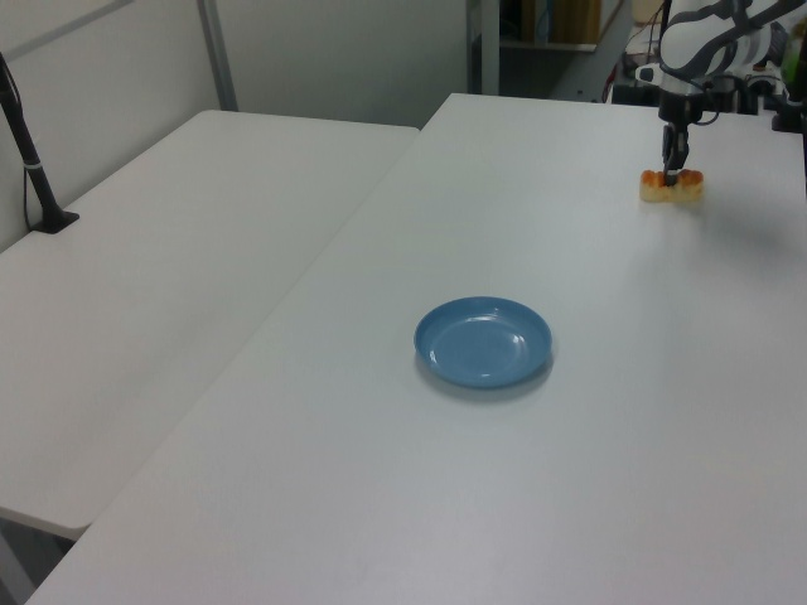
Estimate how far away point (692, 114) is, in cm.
133.3
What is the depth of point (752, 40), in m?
1.180
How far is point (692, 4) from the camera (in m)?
1.239
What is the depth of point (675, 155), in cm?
135.0
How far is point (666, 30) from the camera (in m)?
1.186
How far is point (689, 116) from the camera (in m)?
1.334
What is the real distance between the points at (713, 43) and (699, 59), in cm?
3.4
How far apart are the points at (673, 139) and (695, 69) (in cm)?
20.0
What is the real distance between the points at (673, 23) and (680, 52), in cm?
4.8
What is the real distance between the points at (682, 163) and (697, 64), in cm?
23.8
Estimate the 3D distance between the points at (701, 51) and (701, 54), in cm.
0.6
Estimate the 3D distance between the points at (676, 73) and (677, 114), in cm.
14.2
